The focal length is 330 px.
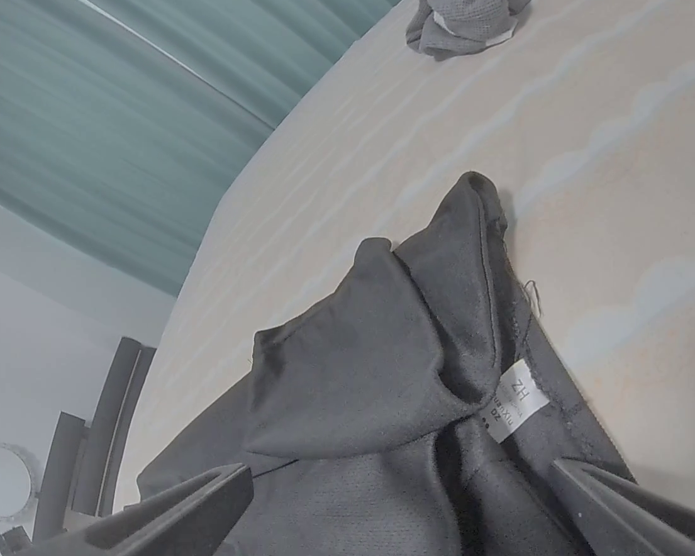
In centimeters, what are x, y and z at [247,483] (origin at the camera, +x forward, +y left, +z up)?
(8.8, 3.2, -6.2)

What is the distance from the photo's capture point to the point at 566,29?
177mm

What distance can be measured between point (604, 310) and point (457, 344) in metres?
0.059

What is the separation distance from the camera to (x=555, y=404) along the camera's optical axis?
0.287ft

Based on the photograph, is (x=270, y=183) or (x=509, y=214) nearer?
(x=509, y=214)

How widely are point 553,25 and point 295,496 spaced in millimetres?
369

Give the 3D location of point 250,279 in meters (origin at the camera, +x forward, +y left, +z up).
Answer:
(0.421, 0.126, -0.001)

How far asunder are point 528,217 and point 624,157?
0.173ft

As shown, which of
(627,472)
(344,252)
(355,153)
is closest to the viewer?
(627,472)

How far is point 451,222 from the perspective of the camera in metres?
0.154

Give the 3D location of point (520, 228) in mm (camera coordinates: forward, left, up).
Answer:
(137, -79, 24)

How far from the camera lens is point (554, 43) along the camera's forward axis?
0.180 metres

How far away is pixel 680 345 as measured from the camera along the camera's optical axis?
0.219ft

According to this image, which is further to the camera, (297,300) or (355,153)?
(355,153)

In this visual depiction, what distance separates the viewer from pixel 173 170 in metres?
1.800

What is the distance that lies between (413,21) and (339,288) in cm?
40.2

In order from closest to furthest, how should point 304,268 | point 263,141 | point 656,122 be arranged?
point 656,122 < point 304,268 < point 263,141

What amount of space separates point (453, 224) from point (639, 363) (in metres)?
0.101

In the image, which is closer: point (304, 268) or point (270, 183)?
point (304, 268)

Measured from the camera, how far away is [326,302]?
222 mm

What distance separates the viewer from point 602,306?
93 mm

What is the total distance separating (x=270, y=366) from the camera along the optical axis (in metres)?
0.229

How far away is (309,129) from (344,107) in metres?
0.151
